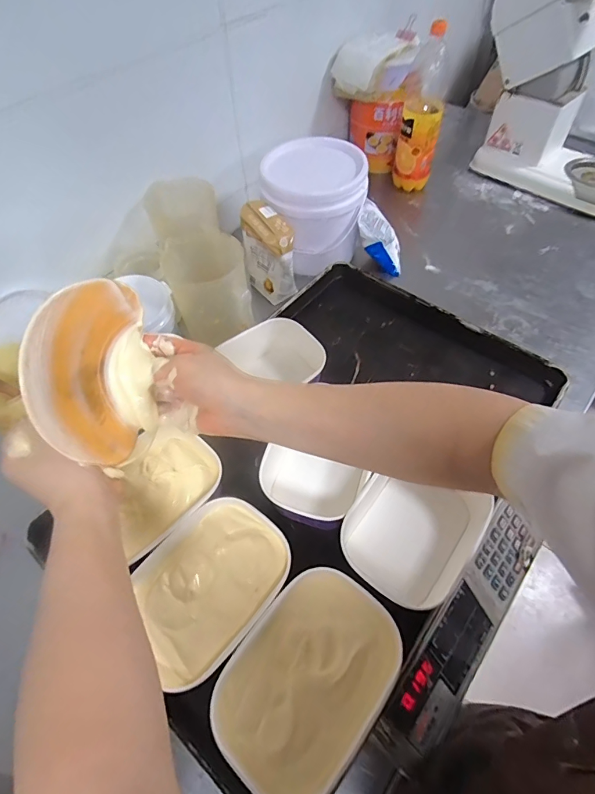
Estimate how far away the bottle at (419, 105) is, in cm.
102.1
